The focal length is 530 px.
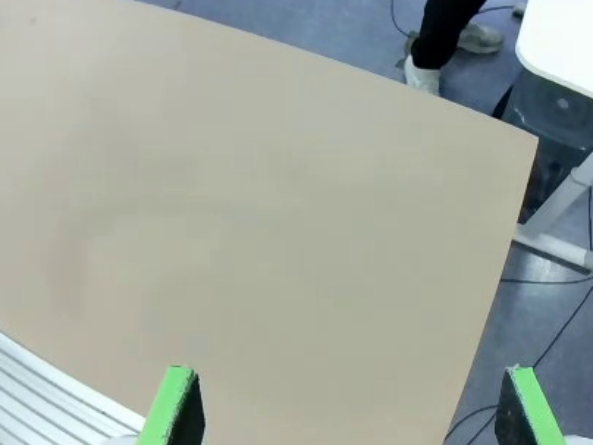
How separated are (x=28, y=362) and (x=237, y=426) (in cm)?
42.3

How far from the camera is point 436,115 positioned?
30.51 inches

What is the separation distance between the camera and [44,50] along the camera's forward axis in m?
0.873

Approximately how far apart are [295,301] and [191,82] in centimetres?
38.9

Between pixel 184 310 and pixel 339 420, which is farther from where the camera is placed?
pixel 184 310

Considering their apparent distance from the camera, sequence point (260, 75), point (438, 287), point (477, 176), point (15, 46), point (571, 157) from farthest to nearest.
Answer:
point (571, 157) > point (15, 46) > point (260, 75) > point (477, 176) > point (438, 287)

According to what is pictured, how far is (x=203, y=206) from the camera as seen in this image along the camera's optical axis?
74.0cm

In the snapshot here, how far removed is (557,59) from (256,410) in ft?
2.431

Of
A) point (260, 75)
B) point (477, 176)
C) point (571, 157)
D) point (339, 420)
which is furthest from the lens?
point (571, 157)

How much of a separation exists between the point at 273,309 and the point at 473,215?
30.4 centimetres

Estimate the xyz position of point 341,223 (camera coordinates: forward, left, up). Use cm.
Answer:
(71.8, -6.0, -0.2)

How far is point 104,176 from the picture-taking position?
0.767 metres

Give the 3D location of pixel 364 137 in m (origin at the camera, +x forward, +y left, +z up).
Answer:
(0.766, -0.099, 0.125)

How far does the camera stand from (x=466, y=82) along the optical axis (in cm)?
183.1

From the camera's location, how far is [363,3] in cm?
199.4

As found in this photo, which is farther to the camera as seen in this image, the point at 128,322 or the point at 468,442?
the point at 468,442

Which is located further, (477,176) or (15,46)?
(15,46)

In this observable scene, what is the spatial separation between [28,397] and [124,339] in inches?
11.21

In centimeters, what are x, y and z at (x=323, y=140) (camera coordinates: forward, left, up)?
(76.7, -3.9, 12.0)

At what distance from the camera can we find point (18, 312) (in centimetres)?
69.9

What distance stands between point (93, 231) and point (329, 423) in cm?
42.4

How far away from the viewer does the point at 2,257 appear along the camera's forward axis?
0.731 meters

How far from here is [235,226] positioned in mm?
726
